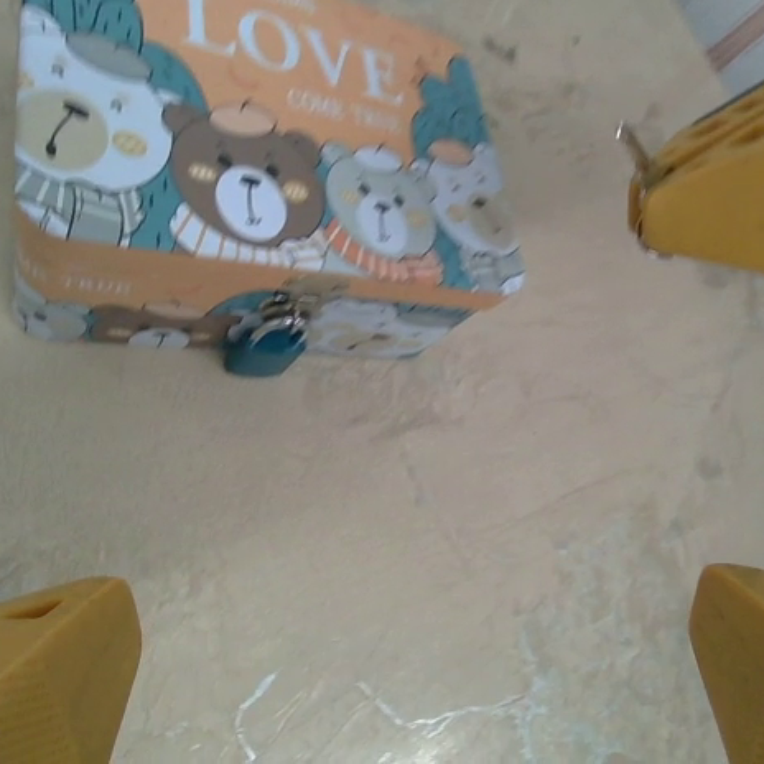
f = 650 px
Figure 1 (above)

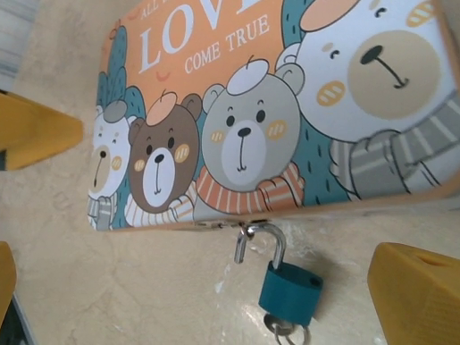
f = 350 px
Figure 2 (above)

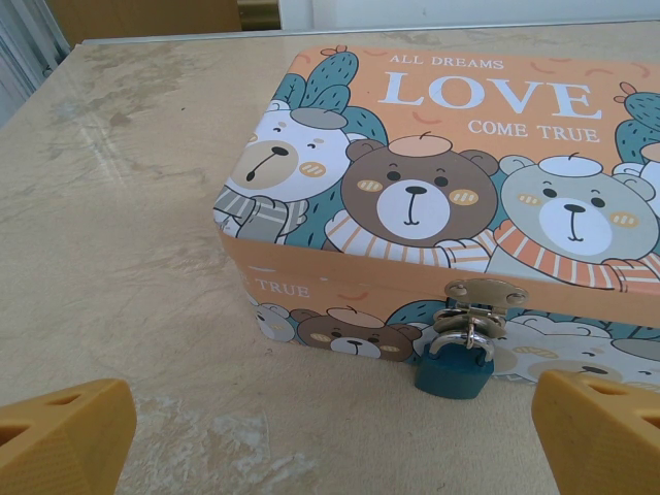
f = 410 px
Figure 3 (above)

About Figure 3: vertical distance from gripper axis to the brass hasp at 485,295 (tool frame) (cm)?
up: 0.8cm
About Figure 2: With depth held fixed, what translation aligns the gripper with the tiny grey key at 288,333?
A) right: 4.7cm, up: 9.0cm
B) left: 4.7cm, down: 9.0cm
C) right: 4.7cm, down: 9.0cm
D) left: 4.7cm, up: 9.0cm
C
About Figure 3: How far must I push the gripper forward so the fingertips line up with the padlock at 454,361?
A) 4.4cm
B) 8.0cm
A
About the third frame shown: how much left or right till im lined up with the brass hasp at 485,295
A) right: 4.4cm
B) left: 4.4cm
A
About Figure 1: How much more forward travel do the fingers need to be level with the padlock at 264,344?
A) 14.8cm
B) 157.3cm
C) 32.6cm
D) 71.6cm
A
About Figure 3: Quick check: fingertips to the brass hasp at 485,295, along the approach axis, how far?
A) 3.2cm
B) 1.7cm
A
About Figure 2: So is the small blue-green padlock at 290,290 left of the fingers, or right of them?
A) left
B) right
B
